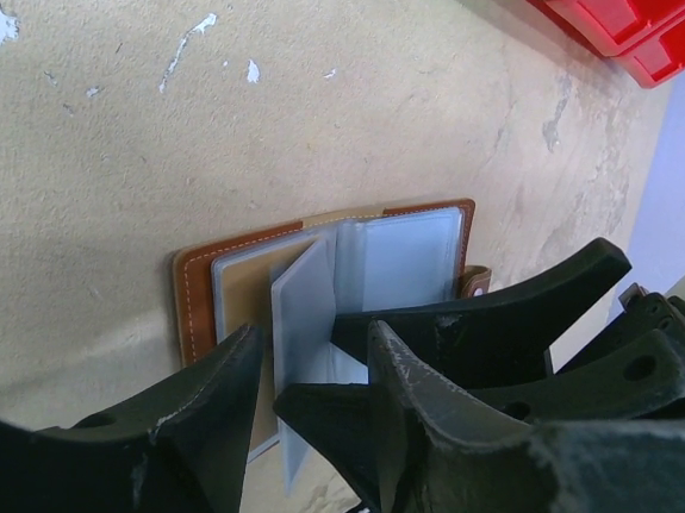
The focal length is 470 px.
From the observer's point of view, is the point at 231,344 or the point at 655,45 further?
the point at 655,45

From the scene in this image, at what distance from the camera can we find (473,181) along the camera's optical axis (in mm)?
284

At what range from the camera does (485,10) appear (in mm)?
247

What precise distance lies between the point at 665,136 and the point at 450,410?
0.693m

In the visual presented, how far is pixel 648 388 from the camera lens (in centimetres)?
10.5

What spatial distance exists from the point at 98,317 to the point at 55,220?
1.29 inches

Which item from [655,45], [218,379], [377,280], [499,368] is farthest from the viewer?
[655,45]

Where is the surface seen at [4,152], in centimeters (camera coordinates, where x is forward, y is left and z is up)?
(11.4, 8.5, 2.6)

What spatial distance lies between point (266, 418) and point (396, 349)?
0.368 ft

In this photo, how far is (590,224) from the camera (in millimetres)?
478

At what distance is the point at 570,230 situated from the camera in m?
0.436

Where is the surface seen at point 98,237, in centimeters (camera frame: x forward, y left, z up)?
(13.6, 7.2, 0.6)

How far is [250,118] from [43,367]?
102mm

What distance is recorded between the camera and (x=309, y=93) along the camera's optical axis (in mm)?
178

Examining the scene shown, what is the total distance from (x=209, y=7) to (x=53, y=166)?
0.219ft

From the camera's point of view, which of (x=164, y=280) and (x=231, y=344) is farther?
(x=164, y=280)

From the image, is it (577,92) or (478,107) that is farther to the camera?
(577,92)

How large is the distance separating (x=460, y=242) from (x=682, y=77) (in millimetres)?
539

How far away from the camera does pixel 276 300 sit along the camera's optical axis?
0.539 feet

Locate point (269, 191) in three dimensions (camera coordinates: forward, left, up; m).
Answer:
(0.176, 0.028, 0.025)

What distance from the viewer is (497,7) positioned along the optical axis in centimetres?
25.5

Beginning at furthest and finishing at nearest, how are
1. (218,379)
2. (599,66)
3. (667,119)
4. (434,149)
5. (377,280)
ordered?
(667,119)
(599,66)
(434,149)
(377,280)
(218,379)

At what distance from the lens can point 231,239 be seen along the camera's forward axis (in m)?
0.169
